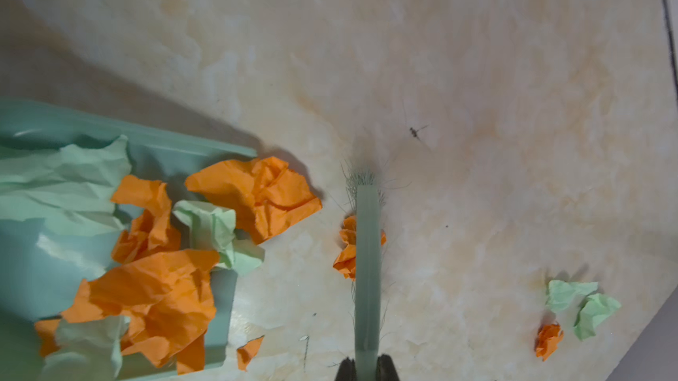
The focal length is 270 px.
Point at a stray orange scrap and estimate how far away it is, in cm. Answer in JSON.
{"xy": [552, 334], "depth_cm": 33.3}
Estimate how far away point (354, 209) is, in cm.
20.7
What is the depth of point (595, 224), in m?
0.333
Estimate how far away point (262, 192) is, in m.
0.170
